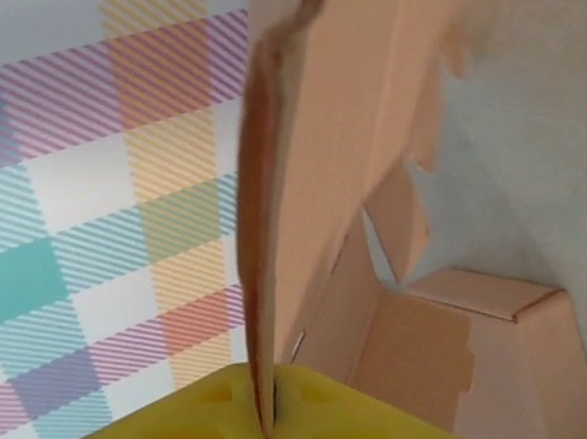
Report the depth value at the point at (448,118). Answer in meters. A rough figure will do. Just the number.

0.38

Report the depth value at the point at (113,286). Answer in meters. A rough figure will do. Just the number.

0.60

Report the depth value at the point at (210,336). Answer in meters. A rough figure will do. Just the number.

0.75

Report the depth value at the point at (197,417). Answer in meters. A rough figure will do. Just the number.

0.07

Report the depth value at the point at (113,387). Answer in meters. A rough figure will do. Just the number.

0.71

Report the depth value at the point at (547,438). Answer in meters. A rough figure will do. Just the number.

0.35

